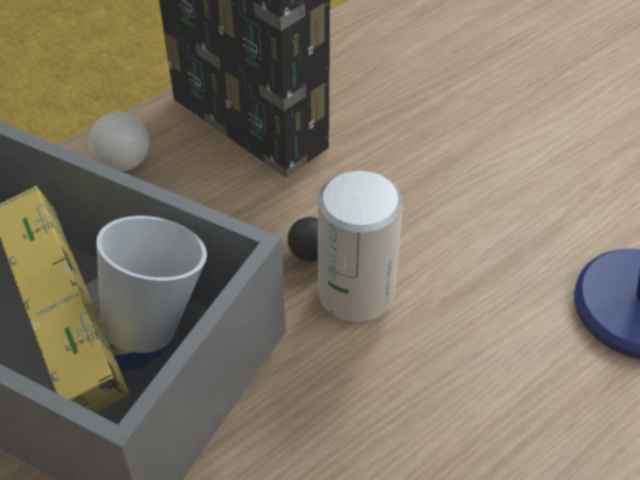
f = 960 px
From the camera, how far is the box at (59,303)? 0.714 metres
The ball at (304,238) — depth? 0.833 metres
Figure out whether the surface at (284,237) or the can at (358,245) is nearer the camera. the can at (358,245)
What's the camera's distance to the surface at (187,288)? 0.706 metres
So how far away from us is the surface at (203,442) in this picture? 0.730 metres
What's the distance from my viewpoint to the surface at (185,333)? 0.805 metres
